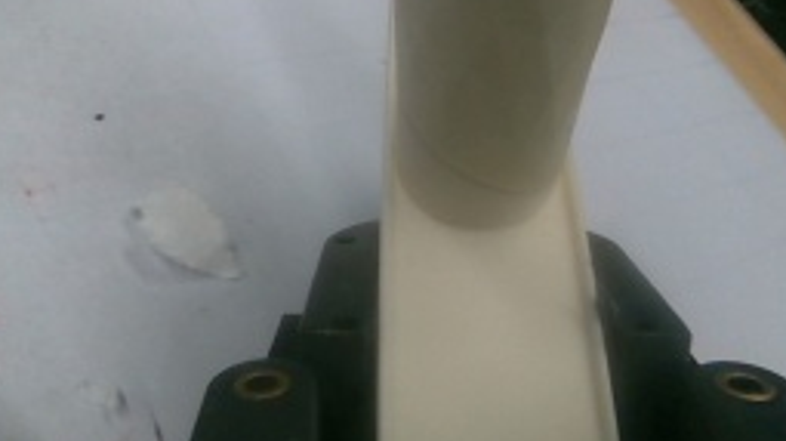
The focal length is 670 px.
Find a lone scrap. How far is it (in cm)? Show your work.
Position in the image: (177, 229)
Opposite edges: (137, 205), (239, 256)
Size in the image = √((239 − 137)² + (256 − 205)²) = 114 px
Physical size ≈ 2.9 cm
Depth = focal length × physical size ÷ size in the image = 670 × 2.9 ÷ 114 = 17.0 cm
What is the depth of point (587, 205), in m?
0.23
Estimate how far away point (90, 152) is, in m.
0.17
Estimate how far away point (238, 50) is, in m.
0.21
